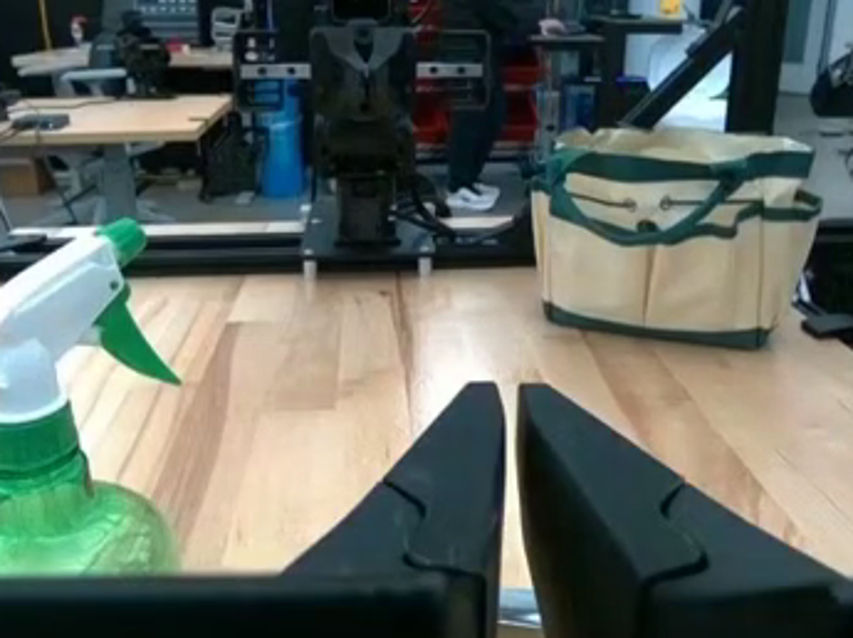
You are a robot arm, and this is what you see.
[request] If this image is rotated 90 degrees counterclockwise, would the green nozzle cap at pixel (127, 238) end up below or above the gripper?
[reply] Below.
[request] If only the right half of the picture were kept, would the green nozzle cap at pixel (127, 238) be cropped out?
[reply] Yes.
